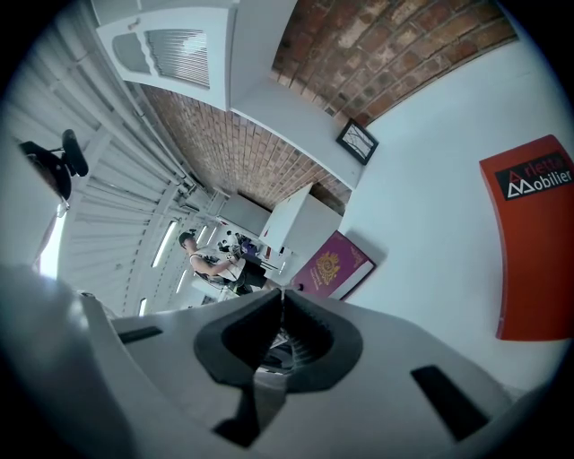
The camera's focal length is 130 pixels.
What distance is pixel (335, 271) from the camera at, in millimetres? 304 mm
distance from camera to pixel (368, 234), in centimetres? 32.1 cm
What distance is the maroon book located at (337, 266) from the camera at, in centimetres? 30.6 cm
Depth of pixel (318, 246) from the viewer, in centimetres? 106.4 cm
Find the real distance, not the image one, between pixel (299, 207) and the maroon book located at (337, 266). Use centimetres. 77.6 cm
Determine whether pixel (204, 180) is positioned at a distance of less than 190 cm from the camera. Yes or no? no
